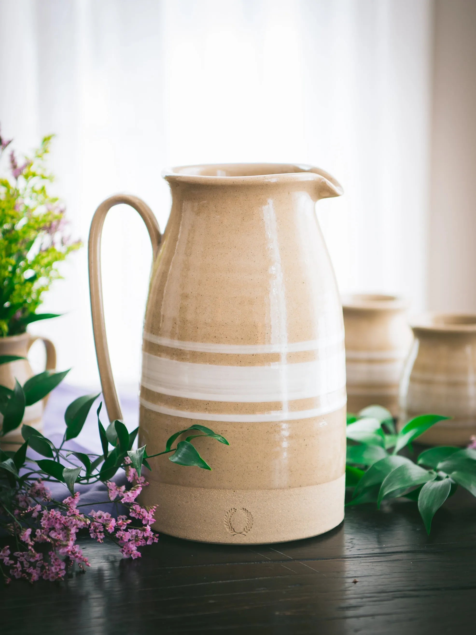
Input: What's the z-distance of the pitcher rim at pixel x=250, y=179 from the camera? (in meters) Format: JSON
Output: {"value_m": 0.667}
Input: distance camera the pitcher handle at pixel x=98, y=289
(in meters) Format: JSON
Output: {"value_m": 0.734}
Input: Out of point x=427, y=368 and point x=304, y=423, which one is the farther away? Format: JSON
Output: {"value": "point x=427, y=368"}
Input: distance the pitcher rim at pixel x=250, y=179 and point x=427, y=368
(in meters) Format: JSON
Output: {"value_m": 0.306}
